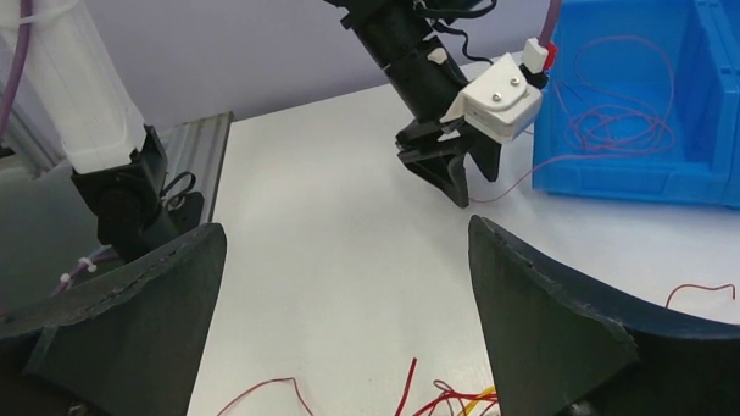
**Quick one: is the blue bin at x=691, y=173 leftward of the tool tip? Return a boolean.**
false

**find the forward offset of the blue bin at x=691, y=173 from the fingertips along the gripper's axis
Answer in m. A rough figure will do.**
approx. 0.16 meters

